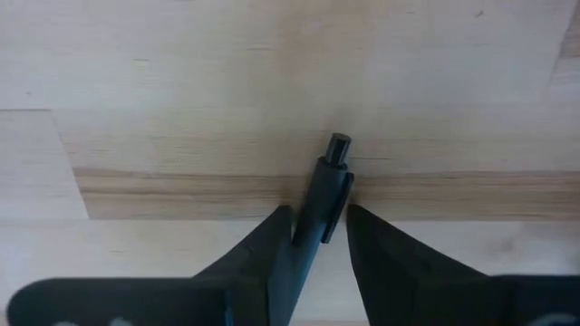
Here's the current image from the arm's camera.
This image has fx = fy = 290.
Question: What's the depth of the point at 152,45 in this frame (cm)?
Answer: 8.1

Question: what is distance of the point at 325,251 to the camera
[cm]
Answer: 10.7

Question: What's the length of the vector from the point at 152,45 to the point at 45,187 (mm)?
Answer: 64

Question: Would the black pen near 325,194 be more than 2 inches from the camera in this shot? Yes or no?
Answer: yes

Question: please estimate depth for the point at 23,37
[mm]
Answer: 81

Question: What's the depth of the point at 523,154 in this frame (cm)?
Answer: 9.1

